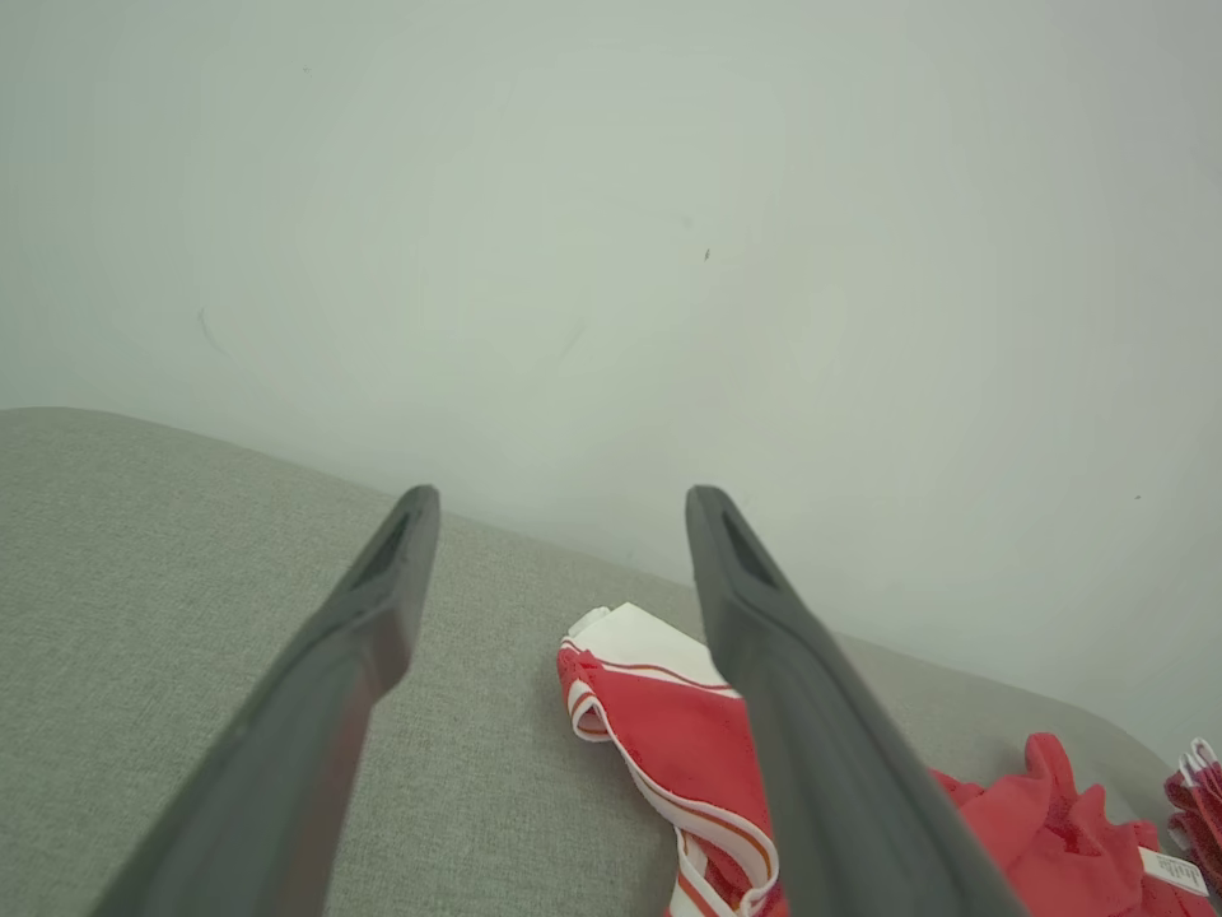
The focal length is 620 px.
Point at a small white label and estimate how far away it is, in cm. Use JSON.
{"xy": [1164, 867], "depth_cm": 31.3}
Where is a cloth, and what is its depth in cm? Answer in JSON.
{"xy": [1214, 829], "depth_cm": 37.5}
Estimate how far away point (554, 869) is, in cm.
23.2
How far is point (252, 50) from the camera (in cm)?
46.5
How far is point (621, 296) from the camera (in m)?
0.540
